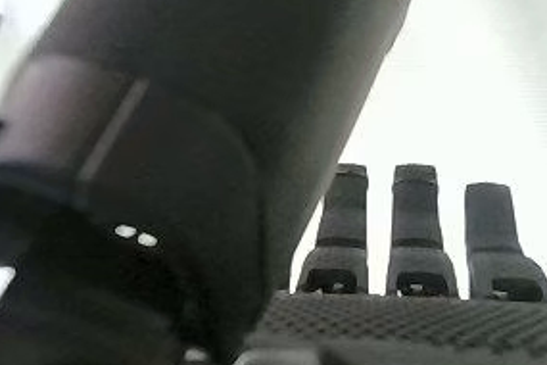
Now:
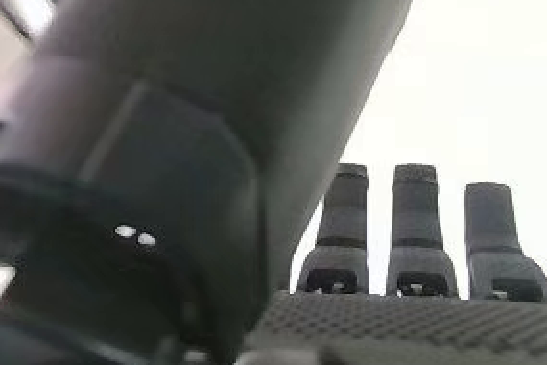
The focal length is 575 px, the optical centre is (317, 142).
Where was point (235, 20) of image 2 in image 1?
on the gripper
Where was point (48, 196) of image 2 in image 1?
on the gripper
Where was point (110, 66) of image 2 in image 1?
on the gripper
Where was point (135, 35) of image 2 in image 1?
on the gripper
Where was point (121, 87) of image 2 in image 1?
on the gripper
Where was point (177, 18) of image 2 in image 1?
on the gripper
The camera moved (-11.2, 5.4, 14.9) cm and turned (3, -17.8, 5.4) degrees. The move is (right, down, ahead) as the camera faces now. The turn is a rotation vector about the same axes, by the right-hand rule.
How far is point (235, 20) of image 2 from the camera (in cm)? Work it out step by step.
Same point in image 1: it moves with the camera, so can't triangulate
Estimated depth ≈ 5.8 cm
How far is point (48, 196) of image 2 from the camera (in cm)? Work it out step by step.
Same point in image 1: it moves with the camera, so can't triangulate
Estimated depth ≈ 4.9 cm
